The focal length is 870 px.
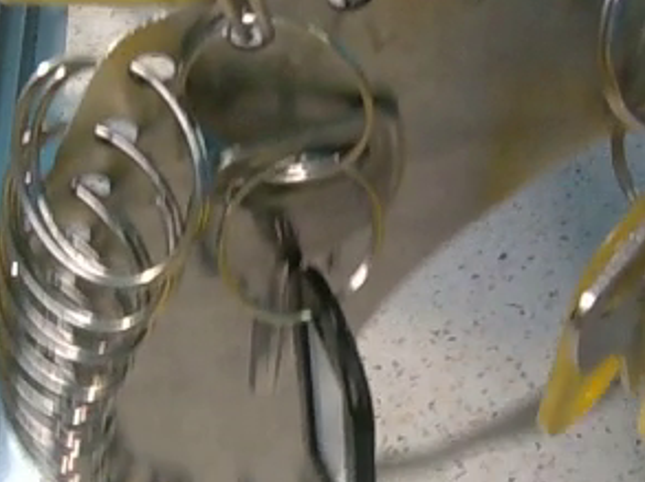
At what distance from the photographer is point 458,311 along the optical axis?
13.79 inches

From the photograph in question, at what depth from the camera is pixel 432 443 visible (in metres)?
0.318

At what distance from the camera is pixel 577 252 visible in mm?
363

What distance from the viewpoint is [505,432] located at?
318mm

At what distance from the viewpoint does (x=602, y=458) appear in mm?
308

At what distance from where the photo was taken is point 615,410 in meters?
0.319

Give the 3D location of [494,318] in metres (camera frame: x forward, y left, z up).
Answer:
(0.348, -0.070, -0.031)

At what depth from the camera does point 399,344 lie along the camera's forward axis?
1.127 feet

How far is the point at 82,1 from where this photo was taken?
0.269 feet

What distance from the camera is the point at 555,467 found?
30.8 cm
